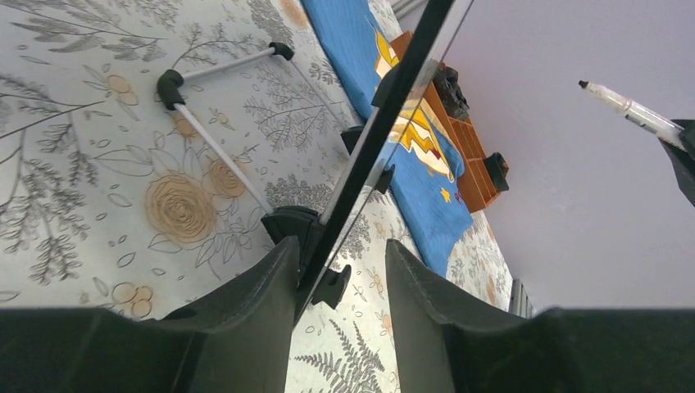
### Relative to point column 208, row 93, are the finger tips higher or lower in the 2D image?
In the 2D image, the finger tips appear lower than point column 208, row 93.

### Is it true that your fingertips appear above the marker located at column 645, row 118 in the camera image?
No.

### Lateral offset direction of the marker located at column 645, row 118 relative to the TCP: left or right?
Should be right.

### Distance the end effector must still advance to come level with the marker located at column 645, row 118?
8.9 centimetres along the approach axis.

